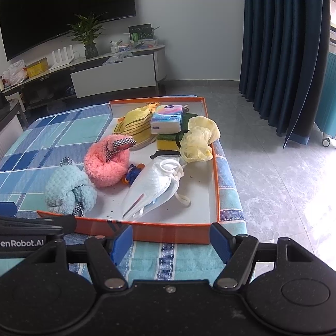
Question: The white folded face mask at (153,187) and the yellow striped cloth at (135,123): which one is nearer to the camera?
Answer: The white folded face mask.

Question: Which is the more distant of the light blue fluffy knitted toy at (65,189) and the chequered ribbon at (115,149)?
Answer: The chequered ribbon.

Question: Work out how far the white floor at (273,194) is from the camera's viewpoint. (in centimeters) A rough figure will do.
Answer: About 74 cm.

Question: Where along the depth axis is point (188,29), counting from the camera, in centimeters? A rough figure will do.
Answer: About 131 cm.

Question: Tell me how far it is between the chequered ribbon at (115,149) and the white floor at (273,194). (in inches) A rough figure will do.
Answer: About 28 in.

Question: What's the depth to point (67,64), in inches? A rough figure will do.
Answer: About 50 in.

